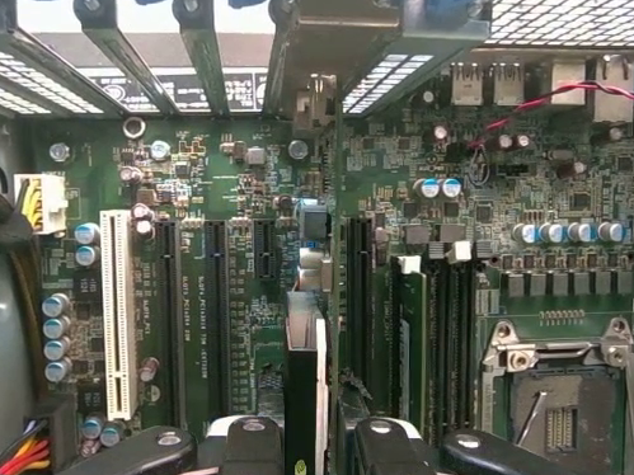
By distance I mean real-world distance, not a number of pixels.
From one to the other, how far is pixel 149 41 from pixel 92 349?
13.4 cm

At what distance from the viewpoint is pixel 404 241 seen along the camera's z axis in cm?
22.2

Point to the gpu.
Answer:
[306,399]

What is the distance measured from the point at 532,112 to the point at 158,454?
0.201 meters

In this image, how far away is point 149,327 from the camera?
0.211 meters

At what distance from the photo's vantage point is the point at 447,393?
229 mm

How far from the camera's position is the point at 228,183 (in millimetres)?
213

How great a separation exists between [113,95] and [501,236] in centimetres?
17.2

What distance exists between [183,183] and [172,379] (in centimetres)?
8.5

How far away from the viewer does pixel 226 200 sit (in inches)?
8.38

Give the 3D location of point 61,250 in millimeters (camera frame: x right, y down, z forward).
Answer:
(-108, 6, 204)

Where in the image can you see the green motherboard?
(247, 177)

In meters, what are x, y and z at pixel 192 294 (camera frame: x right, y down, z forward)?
(-0.054, 0.024, 0.213)

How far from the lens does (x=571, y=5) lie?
149 mm

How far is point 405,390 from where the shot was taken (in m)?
0.208

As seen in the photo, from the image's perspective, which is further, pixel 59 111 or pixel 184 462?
pixel 59 111

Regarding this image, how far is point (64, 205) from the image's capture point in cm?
19.7

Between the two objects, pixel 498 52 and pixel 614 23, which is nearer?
pixel 614 23

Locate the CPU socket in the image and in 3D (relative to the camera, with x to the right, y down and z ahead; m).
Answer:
(558, 399), at (0.111, 0.075, 0.238)

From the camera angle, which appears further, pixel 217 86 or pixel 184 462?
pixel 217 86
